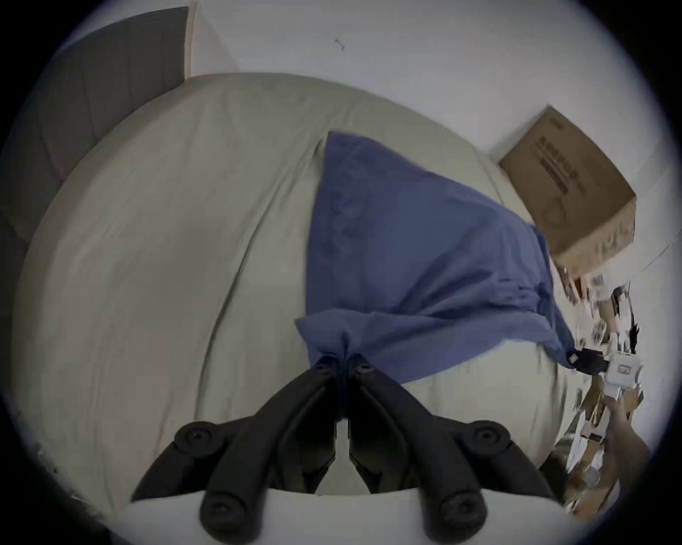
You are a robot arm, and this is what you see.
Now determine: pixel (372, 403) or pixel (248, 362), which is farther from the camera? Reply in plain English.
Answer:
That would be pixel (248, 362).
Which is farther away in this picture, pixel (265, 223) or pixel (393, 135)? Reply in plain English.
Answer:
pixel (393, 135)
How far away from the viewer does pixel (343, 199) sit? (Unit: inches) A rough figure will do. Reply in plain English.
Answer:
About 8 in.
